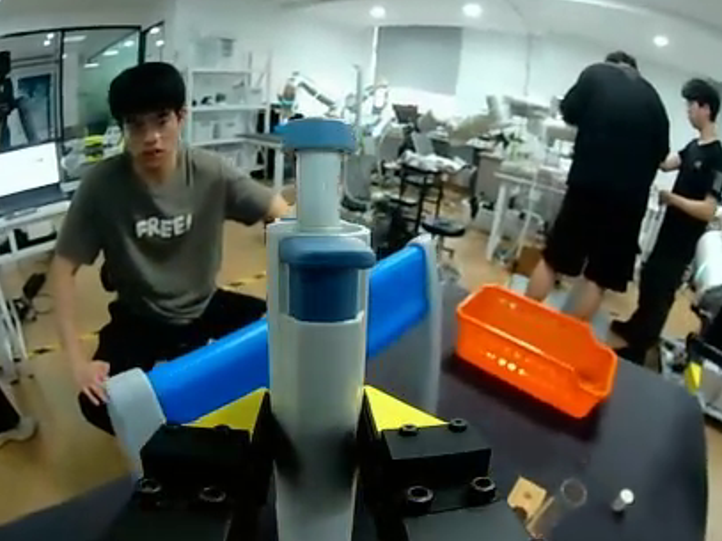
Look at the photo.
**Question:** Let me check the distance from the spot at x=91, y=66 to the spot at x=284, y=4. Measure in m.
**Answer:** ~2.95 m

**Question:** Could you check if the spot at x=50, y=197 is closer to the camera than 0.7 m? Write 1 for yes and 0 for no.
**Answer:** 0

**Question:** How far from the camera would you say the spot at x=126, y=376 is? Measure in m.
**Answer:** ~0.14 m

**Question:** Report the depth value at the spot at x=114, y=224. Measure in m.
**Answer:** ~0.83 m

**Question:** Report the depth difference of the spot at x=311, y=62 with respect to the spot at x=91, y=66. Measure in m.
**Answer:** ~1.40 m

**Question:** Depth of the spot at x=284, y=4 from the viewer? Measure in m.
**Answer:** ~4.29 m

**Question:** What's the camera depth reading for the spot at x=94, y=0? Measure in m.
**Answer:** ~2.95 m

